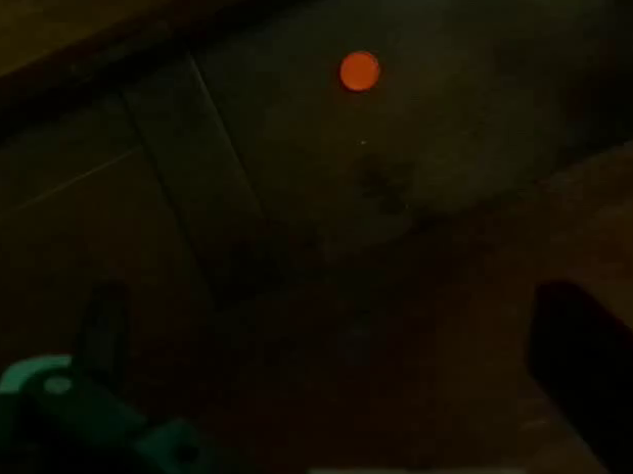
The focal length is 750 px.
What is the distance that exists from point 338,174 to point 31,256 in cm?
27.9

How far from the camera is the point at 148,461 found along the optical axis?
3.48 inches

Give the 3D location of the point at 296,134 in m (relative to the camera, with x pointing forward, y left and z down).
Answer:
(0.641, 0.018, -0.087)

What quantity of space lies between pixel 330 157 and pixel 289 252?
0.299 ft

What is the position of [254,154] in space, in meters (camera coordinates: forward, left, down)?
(0.641, 0.054, -0.071)

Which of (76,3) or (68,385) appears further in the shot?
(76,3)

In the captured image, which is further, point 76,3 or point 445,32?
point 76,3

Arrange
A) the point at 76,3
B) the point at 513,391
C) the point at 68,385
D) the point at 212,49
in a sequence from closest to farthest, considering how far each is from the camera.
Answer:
the point at 68,385
the point at 513,391
the point at 212,49
the point at 76,3

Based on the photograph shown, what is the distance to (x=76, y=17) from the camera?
1197 millimetres

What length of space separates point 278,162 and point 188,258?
0.381 feet

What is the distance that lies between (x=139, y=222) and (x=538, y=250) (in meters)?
0.319

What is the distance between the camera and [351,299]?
0.550 metres

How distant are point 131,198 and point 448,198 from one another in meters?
0.274

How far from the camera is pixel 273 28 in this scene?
2.017 ft

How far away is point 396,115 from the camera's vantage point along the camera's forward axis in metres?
0.648

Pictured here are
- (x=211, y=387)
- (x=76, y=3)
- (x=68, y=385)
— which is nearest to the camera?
(x=68, y=385)

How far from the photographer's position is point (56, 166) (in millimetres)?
616

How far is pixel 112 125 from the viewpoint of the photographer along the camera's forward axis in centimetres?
61.5

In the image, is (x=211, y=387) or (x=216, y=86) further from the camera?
(x=216, y=86)

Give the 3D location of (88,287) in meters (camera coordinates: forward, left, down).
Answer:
(0.650, 0.203, 0.046)

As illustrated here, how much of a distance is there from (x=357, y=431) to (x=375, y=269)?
12.4 centimetres

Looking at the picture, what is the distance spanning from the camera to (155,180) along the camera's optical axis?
0.634m

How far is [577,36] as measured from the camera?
650 mm
